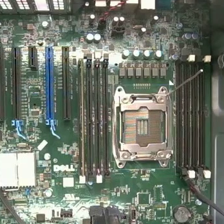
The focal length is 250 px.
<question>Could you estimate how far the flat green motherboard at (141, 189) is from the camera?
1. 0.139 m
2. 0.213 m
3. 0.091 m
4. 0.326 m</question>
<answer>4</answer>
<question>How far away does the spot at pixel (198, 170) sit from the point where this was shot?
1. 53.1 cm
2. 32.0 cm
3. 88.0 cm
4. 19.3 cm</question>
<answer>2</answer>
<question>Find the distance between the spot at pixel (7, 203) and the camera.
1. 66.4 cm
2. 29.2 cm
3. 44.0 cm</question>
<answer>2</answer>
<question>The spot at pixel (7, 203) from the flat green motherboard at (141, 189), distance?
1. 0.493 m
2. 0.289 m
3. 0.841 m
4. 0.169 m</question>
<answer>4</answer>
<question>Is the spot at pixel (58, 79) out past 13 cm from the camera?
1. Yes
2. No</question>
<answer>1</answer>
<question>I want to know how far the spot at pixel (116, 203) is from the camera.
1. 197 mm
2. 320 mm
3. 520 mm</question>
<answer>2</answer>
